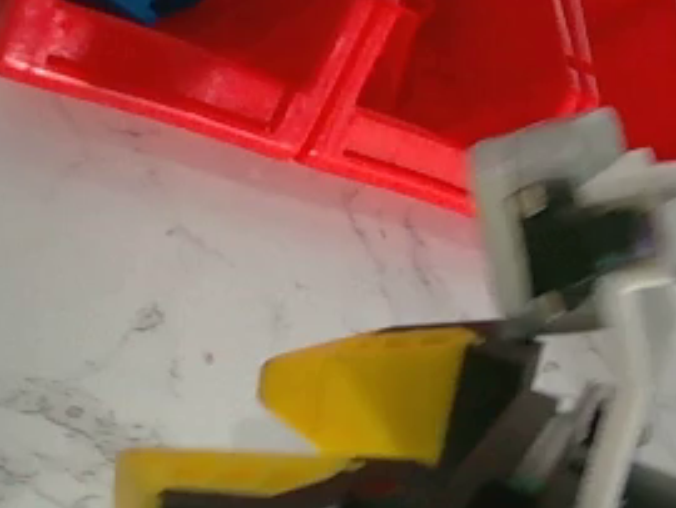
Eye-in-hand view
- camera depth of pixel (189,361): 13.4 in
- pixel (111,226) depth (from camera): 13.3 in
- pixel (8,401) distance from viewpoint: 11.5 in
- pixel (539,191) distance from pixel (8,401): 7.2 in
- range to pixel (419,56): 18.9 in
- distance camera to pixel (401,371): 10.4 in
- pixel (539,191)-pixel (241,31) closer to camera: pixel (539,191)
- measured distance pixel (401,371) to pixel (111,226): 5.0 in
